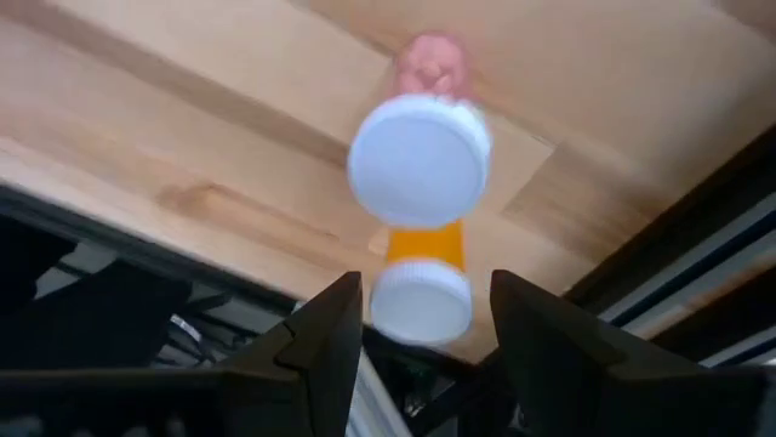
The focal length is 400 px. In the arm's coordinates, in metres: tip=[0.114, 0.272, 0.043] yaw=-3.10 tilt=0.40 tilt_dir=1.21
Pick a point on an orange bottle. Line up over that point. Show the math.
Orange bottle: pixel (423, 278)
Where the gripper would land: (433, 285)
Gap right in the image: about -0.002 m
Gap up in the image: about 0.015 m
Image right, in the arm's axes = (cos(yaw), sin(yaw)) = (cos(-3.10), sin(-3.10)) = (-0.999, -0.042)
Image up, in the arm's axes = (-sin(yaw), cos(yaw)) = (0.042, -0.999)
Move = gap right * image right + gap up * image up = -0.002 * (-0.999, -0.042) + 0.015 * (0.042, -0.999) = (0.003, -0.015) m
Goal = tip + move = (0.114, 0.272) + (0.003, -0.015) = (0.117, 0.257) m
Distance to move = sqrt(0.003^2 + (-0.015)^2) = 0.015 m
Lined up before moving (within 0.02 m)? 0.015 < 0.02, so yes
